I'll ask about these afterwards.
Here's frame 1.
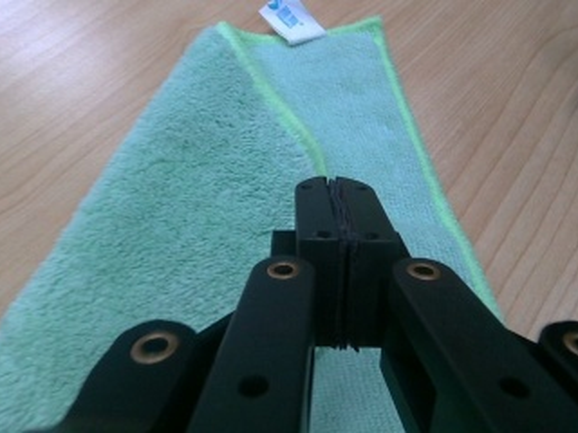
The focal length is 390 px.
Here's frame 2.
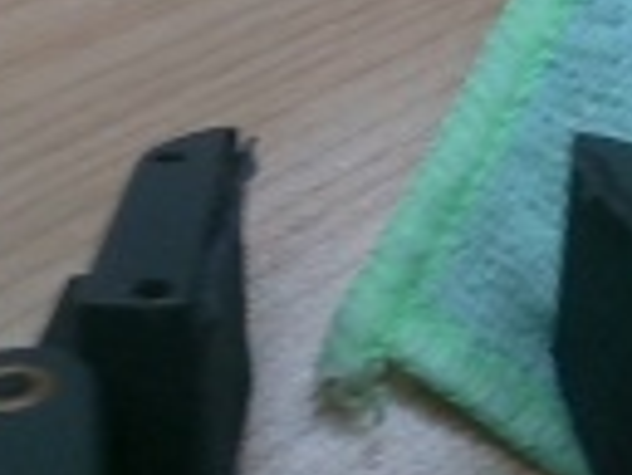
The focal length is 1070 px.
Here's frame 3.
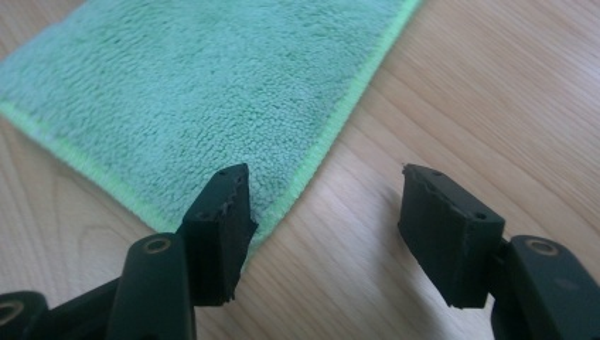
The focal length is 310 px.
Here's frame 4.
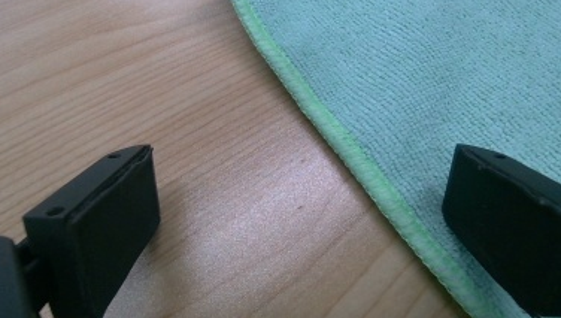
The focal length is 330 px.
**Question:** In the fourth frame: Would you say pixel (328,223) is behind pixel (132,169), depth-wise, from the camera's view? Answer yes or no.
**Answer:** yes

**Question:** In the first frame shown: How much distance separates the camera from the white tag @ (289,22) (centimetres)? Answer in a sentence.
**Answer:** Looking through the camera, the white tag @ (289,22) is about 22.0 cm away.

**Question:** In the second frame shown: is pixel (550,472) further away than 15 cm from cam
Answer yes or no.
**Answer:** no

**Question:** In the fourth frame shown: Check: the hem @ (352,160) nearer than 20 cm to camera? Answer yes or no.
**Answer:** yes

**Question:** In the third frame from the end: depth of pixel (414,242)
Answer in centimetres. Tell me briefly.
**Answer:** Along the camera's viewing axis, pixel (414,242) is 10.9 cm out.

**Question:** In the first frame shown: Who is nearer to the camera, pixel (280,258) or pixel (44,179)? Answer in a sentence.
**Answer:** Comparing pixel (280,258) with pixel (44,179), the nearer to the camera is pixel (280,258).

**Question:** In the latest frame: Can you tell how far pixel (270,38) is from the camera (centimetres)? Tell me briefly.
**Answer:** From the lens, pixel (270,38) is about 12.4 cm away.

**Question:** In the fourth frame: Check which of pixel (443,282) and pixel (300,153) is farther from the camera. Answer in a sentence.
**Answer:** Of the pair pixel (443,282) and pixel (300,153), the one farther out is pixel (300,153).

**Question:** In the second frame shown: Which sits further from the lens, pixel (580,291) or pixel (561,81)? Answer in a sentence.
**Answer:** As for pixel (561,81) and pixel (580,291), the farther away is pixel (561,81).

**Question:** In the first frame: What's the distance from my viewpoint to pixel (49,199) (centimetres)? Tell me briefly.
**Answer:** The depth at pixel (49,199) is 17.4 cm.

